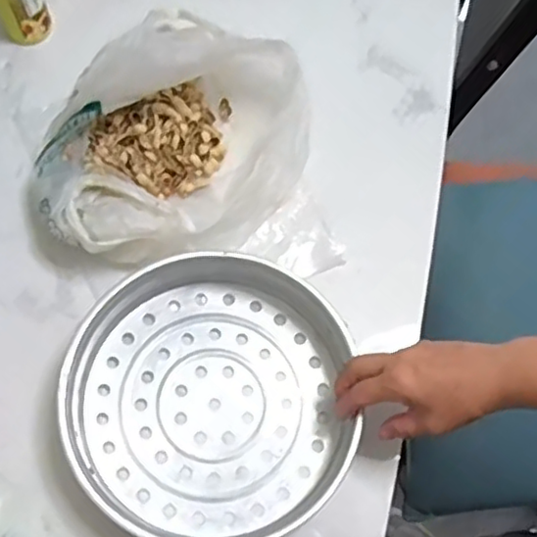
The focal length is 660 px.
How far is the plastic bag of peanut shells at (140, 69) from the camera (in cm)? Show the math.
Endpoints: (37, 159), (308, 157)
Actual span ≈ 27.1 cm
Span in pixels = √((308 − 37)² + (159 − 157)²) = 271 px
Distance = focal length × actual span ÷ span in pixels = 660 × 27.1 ÷ 271 = 66.0 cm
